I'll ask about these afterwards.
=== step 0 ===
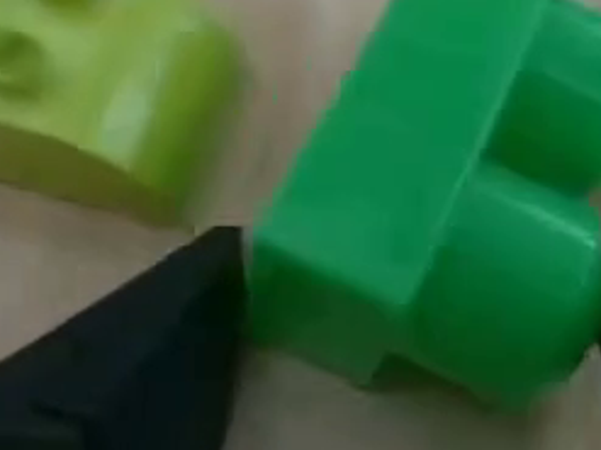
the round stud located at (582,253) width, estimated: 21 millimeters
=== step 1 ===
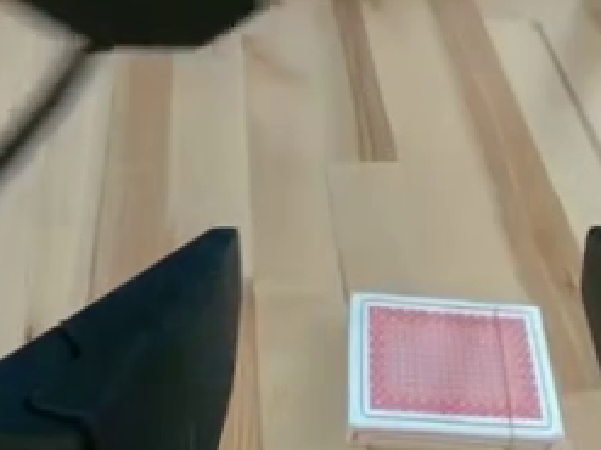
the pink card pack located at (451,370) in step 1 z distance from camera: 346 millimeters
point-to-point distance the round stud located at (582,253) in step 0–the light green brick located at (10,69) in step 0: 74 millimeters
